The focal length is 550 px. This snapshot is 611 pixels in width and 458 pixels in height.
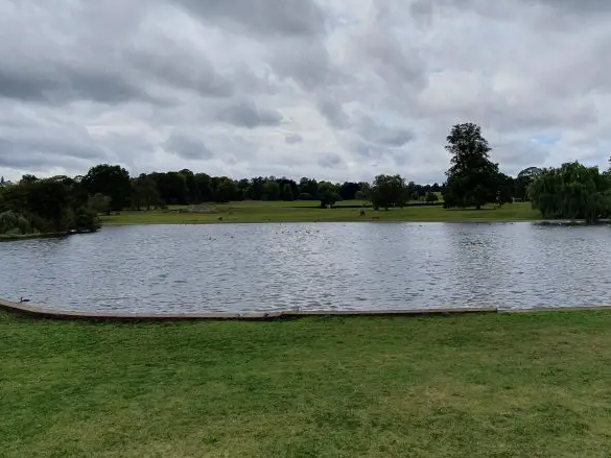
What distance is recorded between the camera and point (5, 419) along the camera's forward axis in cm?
498

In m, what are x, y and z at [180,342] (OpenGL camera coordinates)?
(-1.80, -1.62, -8.22)

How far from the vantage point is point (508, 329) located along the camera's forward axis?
854 centimetres

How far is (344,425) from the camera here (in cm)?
465

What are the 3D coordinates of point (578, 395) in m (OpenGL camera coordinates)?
(2.54, -1.53, -5.22)

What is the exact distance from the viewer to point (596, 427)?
4.45 meters

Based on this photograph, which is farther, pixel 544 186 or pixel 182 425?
pixel 544 186

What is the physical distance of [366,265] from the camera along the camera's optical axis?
23.0 metres

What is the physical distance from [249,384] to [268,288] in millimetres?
10983

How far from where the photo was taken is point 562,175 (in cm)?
6556

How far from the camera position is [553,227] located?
5103cm

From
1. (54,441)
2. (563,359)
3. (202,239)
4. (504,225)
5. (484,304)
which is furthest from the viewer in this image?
(504,225)

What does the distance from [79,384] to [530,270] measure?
58.0 feet

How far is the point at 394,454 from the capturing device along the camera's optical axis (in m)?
4.06

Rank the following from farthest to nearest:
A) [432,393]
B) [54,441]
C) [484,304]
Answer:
[484,304]
[432,393]
[54,441]

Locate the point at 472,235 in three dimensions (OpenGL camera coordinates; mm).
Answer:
(12828, -404, -42052)

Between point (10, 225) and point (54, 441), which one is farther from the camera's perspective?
point (10, 225)

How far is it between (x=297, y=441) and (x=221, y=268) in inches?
731

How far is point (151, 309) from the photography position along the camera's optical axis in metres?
13.5

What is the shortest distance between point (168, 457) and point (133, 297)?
12025mm

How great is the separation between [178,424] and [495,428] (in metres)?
2.58

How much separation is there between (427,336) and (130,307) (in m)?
8.45

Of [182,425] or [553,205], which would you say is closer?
[182,425]
